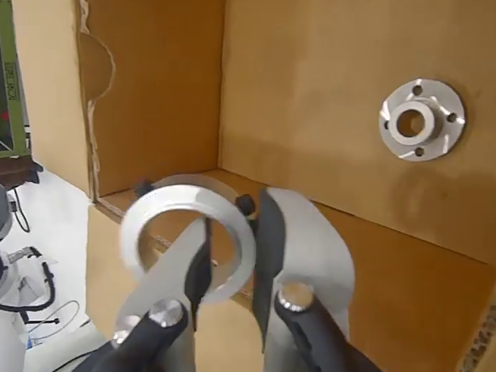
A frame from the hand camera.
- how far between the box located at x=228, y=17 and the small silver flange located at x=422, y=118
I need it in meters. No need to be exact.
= 0.22
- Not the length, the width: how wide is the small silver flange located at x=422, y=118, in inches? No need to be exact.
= 2
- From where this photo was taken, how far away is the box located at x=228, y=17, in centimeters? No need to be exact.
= 34
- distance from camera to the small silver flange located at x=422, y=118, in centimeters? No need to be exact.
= 25
